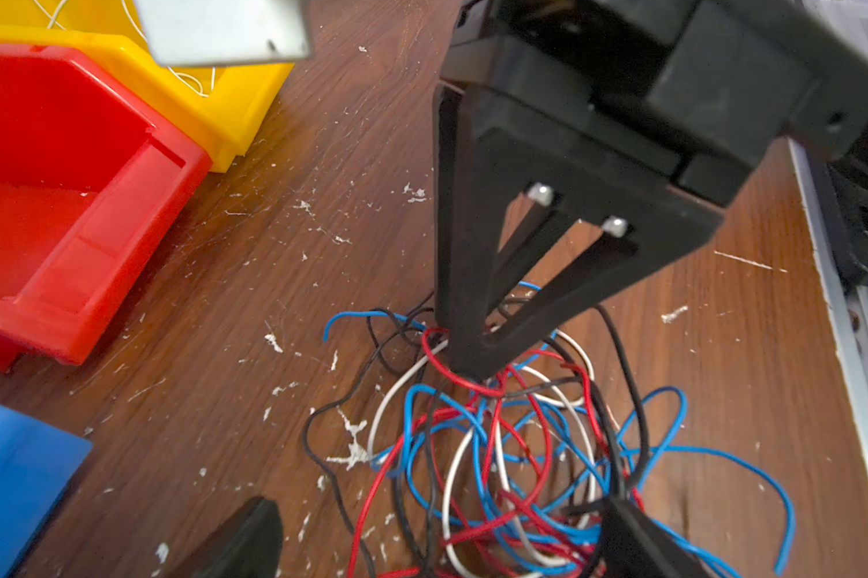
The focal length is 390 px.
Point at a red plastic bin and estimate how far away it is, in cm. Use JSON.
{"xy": [39, 179], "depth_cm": 23.8}
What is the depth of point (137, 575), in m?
0.137
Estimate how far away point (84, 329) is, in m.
0.155
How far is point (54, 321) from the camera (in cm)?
14.9
